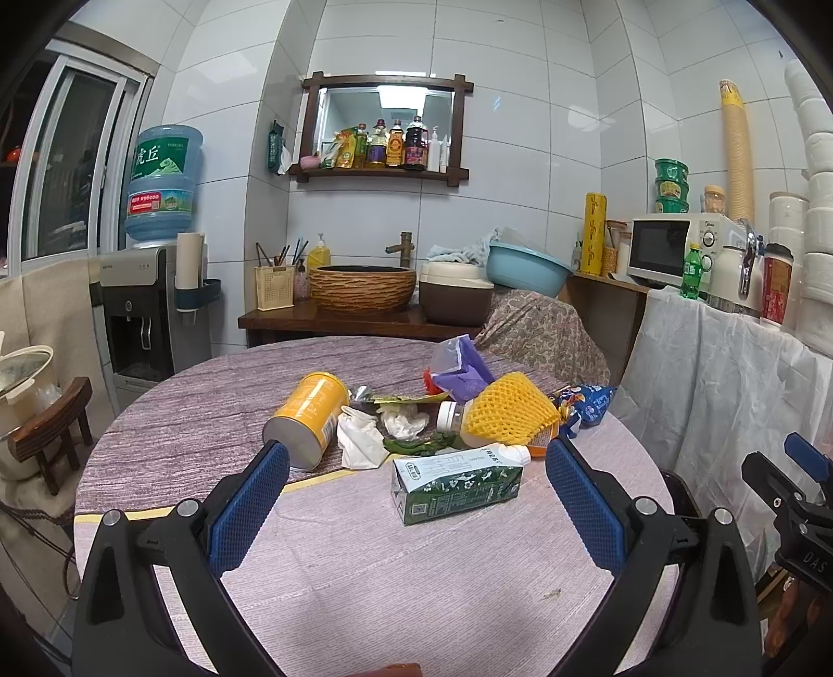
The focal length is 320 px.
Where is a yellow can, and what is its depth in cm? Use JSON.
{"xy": [307, 419], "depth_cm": 29.1}
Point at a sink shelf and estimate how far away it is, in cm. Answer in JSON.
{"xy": [359, 322], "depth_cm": 94.4}
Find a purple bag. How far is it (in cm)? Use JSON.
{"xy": [461, 367], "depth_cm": 37.7}
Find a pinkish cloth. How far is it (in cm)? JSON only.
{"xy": [417, 584], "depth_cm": 19.1}
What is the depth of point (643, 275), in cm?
90.2
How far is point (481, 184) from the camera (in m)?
1.246
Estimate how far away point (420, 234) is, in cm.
130.6
